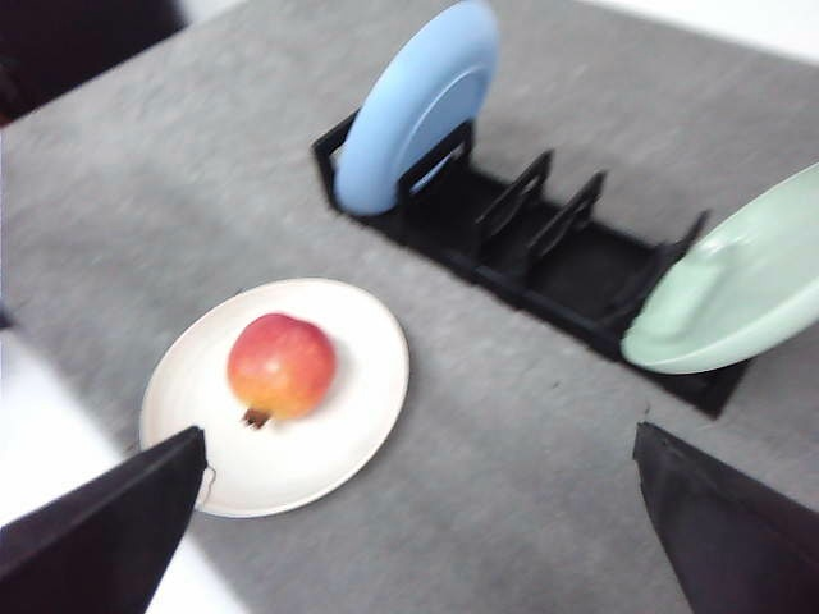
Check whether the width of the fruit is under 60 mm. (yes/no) No.
